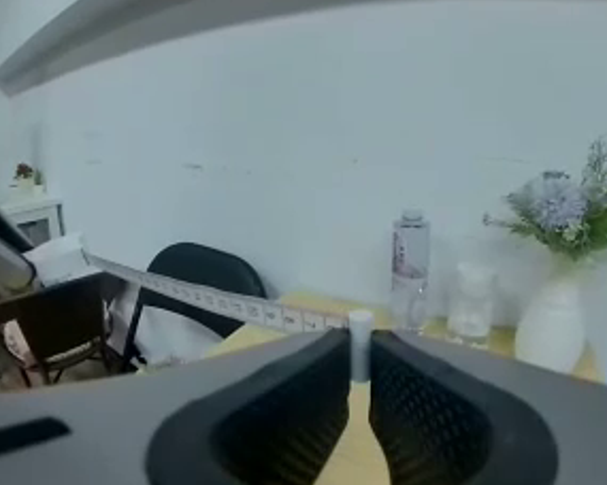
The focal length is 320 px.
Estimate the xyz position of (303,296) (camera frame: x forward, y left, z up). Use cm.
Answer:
(69.5, 0.1, -11.5)

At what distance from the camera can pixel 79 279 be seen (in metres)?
0.889

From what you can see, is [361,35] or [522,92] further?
[361,35]

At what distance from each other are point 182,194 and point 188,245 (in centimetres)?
14.0

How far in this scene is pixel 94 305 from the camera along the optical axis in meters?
0.975

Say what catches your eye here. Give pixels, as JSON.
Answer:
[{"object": "tape", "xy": [197, 296]}]

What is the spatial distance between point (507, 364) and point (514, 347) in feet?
1.634

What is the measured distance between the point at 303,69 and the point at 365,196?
0.920 feet

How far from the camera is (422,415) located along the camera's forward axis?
0.083 m

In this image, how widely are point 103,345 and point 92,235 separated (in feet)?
1.482

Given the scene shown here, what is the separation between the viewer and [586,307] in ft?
1.372

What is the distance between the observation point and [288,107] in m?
0.613

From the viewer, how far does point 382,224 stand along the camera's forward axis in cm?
57.9

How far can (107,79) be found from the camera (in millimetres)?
963

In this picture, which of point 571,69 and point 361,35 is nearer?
point 571,69

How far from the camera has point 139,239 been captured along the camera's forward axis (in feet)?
3.426

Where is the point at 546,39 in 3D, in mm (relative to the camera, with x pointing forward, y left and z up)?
(334, -363, 300)

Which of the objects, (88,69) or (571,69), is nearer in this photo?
(571,69)
